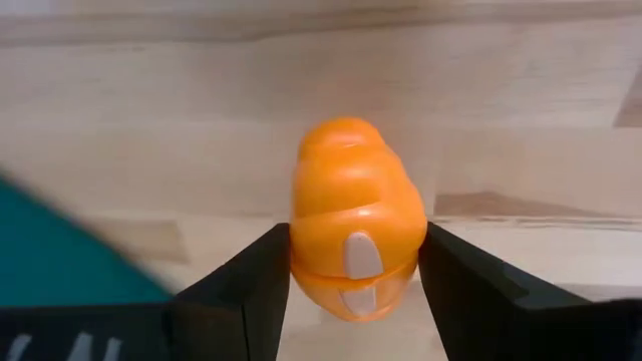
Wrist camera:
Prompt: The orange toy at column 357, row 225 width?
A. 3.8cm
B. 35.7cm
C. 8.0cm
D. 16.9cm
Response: A.

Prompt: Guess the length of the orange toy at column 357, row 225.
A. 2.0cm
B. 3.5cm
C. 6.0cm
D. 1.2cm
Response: C.

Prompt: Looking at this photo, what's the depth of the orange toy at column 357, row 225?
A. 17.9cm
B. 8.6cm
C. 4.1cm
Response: B.

